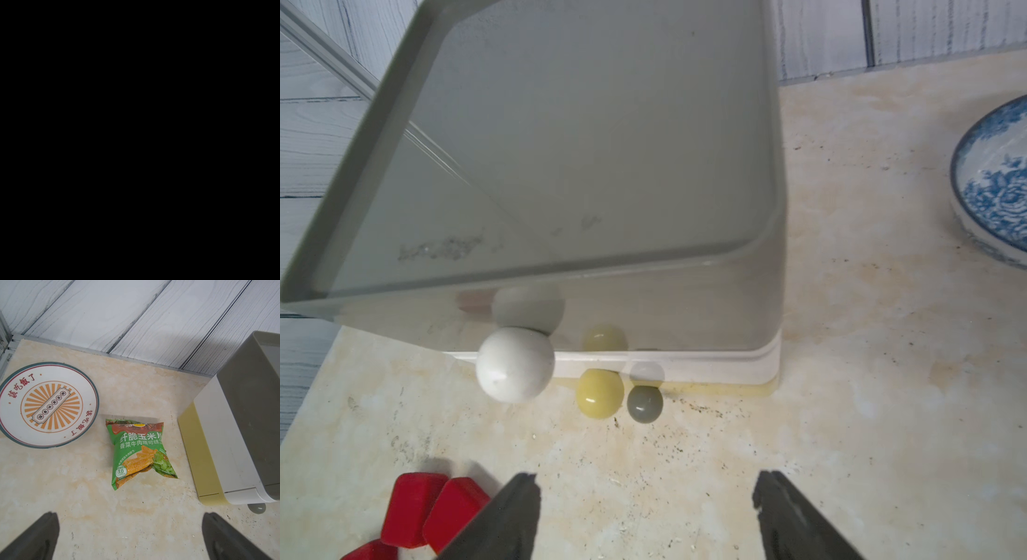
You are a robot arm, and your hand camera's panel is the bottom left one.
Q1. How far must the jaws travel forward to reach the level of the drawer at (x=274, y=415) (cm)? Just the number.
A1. 10.9

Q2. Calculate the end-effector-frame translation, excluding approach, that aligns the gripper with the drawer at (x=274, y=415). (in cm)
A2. right by 17.6, then up by 1.8

